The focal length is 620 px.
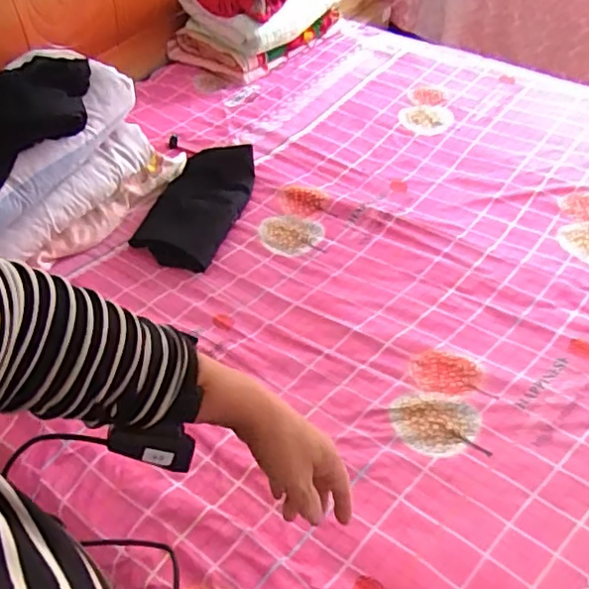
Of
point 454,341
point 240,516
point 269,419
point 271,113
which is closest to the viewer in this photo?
point 269,419

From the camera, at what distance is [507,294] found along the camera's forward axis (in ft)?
4.470

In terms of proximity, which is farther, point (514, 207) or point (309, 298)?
point (514, 207)

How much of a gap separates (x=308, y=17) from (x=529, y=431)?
5.115ft

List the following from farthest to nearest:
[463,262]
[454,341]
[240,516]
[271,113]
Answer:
[271,113]
[463,262]
[454,341]
[240,516]

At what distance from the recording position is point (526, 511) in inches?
40.89

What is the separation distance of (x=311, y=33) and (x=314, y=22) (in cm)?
4.3

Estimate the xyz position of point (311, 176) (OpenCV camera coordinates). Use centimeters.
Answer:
(4.4, -31.7, 166.0)

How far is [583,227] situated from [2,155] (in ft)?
4.464

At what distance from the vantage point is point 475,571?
0.968 metres

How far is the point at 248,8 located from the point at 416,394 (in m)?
1.396

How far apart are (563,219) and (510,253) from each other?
0.207 meters

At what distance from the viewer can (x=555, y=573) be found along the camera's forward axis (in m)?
0.976

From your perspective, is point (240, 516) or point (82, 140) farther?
point (82, 140)

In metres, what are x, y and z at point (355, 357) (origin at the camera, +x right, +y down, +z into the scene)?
(0.117, 0.123, 1.243)

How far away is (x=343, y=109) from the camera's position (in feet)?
6.285

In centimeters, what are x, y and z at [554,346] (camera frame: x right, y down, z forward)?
(49.6, 9.8, 126.0)

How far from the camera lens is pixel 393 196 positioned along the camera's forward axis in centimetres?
159.6

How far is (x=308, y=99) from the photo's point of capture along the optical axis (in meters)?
1.976

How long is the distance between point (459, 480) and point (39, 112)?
1.129 m

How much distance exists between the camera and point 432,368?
1221 mm

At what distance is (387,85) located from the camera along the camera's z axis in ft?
6.643

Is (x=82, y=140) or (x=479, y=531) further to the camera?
(x=82, y=140)
